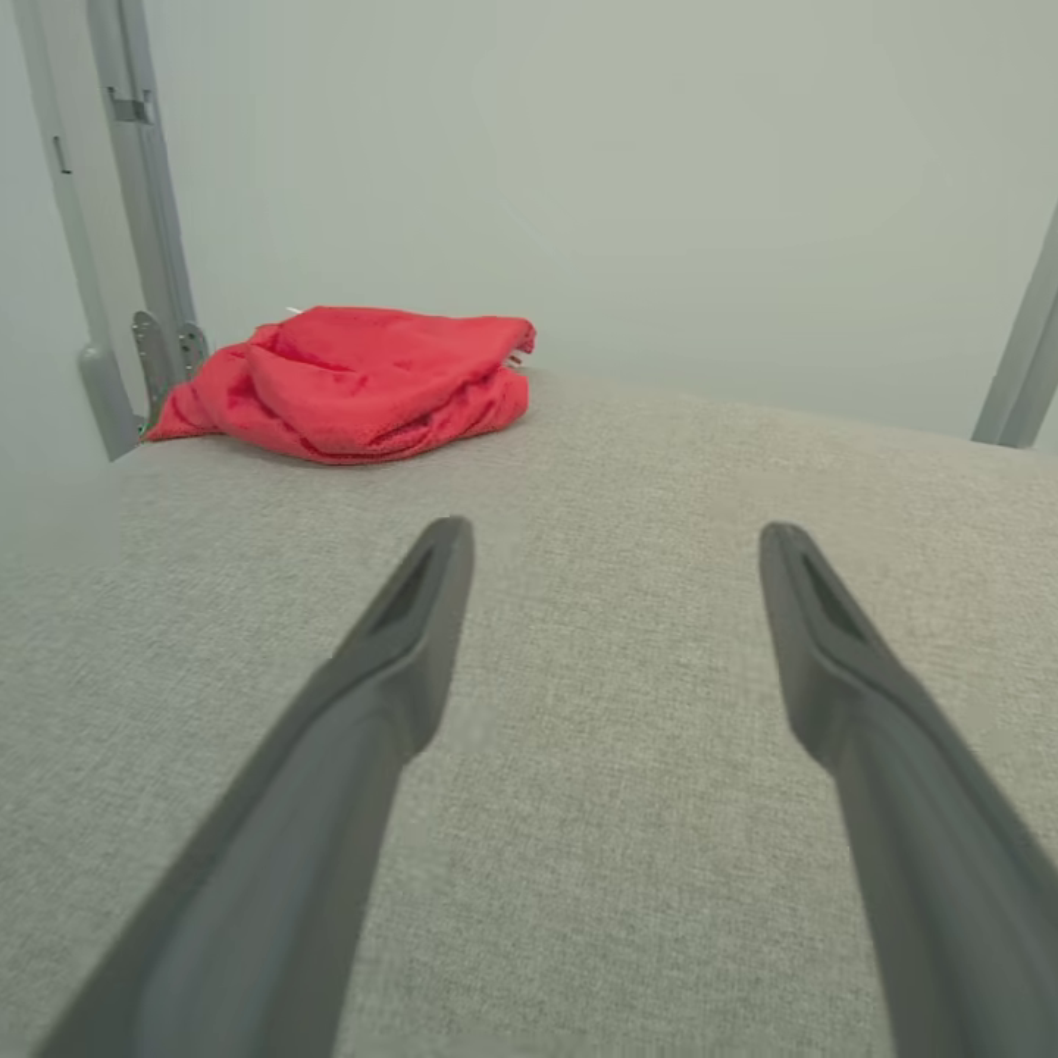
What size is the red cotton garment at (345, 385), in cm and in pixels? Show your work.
True span: about 18.8 cm
Endpoints: (195, 377), (526, 395)
Apparent span = sqrt((526 - 195)^2 + (395 - 377)^2) = 331 px
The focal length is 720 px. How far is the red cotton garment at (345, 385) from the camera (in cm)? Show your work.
Distance from the camera = focal length * true span / apparent span = 720 * 18.8 / 331 = 40.9 cm
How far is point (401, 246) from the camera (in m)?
0.83
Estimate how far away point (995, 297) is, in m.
0.72
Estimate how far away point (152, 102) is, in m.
0.80
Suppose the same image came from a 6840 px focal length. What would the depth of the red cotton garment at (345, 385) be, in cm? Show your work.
Distance from the camera = focal length * true span / apparent span = 6840 * 18.8 / 331 = 388.5 cm
